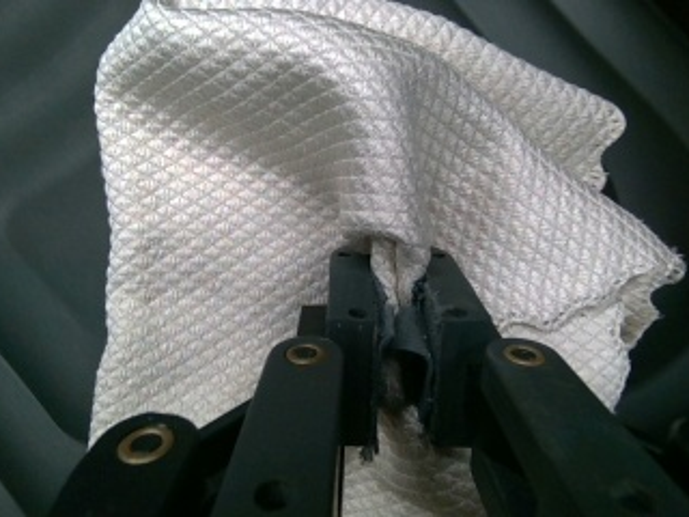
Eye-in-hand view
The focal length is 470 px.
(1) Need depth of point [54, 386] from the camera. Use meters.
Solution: approx. 0.202 metres
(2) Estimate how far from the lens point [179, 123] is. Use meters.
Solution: approx. 0.117 metres
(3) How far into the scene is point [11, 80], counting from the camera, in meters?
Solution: approx. 0.207 metres
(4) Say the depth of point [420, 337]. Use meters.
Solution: approx. 0.088 metres
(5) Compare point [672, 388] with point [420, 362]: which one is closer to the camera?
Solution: point [420, 362]
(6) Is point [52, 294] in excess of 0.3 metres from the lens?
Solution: no
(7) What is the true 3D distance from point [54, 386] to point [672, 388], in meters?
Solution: approx. 0.262 metres
